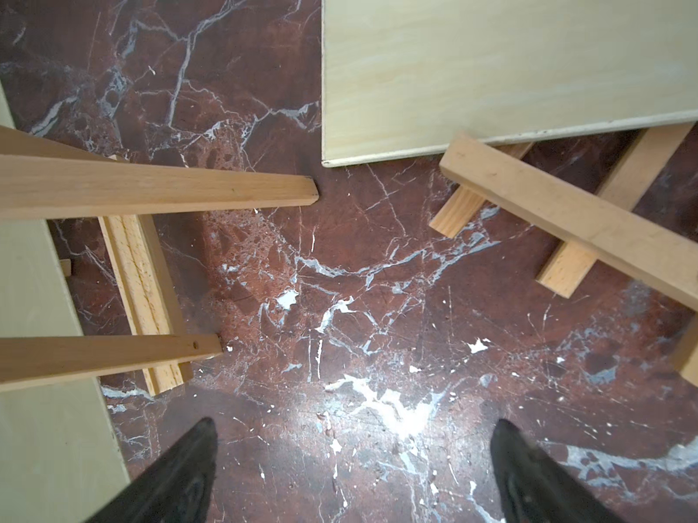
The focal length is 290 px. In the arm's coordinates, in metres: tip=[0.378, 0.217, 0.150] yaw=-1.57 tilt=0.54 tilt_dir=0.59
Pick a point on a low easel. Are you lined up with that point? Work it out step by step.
Low easel: at (599, 236)
Going straight down, the gripper lands at: (411, 328)
Error right in the picture ≈ 0.100 m
Error up in the picture ≈ 0.063 m
Picture right, in the arm's axes = (cos(yaw), sin(yaw)) = (cos(-1.57), sin(-1.57)) = (0.001, -1.000)
Picture up, in the arm's axes = (-sin(yaw), cos(yaw)) = (1.000, 0.001)
Move = error right × picture right + error up × picture up = 0.100 × (0.001, -1.000) + 0.063 × (1.000, 0.001) = (0.063, -0.100) m
New position = tip + move = (0.378, 0.217) + (0.063, -0.100) = (0.441, 0.117) m
Distance to move = √(0.063² + (-0.100)²) = 0.118 m
Lined up (within 0.02 m)? 0.118 ≥ 0.02, so no
